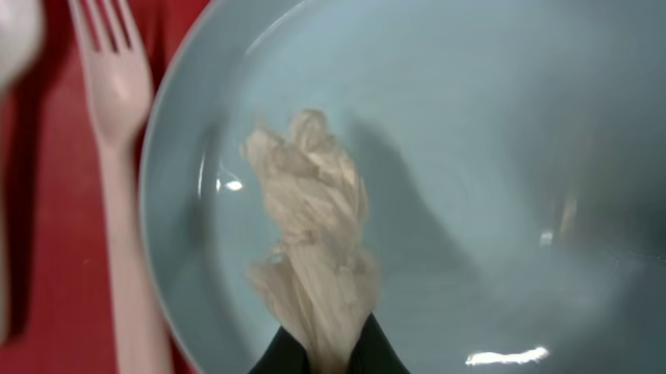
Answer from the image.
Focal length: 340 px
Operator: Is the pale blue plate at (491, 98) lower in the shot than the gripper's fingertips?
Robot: no
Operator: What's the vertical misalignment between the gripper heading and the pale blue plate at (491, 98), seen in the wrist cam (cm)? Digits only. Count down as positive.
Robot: -5.3
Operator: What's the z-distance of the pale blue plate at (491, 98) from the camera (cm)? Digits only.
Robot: 10.3
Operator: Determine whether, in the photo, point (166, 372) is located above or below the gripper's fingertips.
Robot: below
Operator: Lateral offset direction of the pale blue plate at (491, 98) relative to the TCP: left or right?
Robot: right
